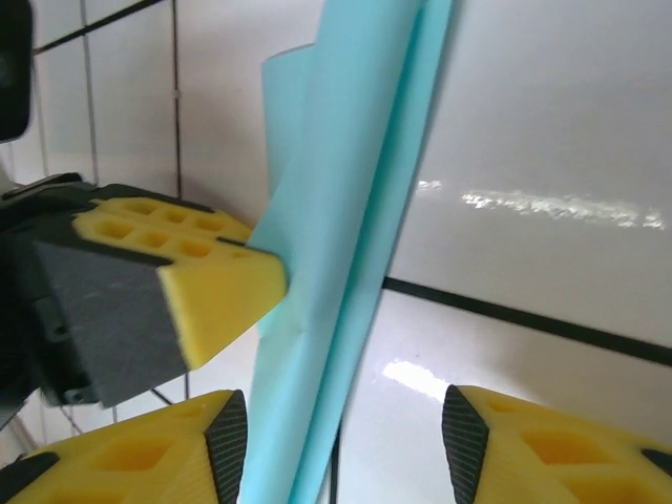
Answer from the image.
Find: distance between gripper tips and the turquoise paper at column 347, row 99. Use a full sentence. The gap from the gripper tips to the turquoise paper at column 347, row 99 is around 7.5 cm.
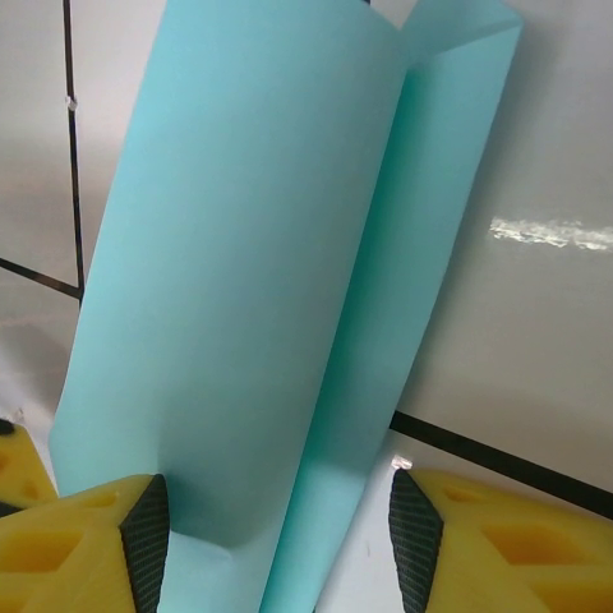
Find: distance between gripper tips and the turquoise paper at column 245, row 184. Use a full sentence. The gap from the gripper tips to the turquoise paper at column 245, row 184 is around 5.7 cm.
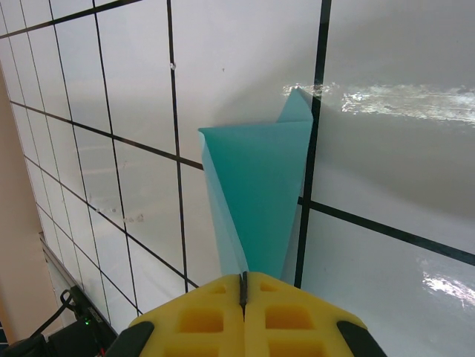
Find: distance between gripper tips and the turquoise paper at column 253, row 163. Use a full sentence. The gap from the gripper tips to the turquoise paper at column 253, row 163 is around 6.9 cm.
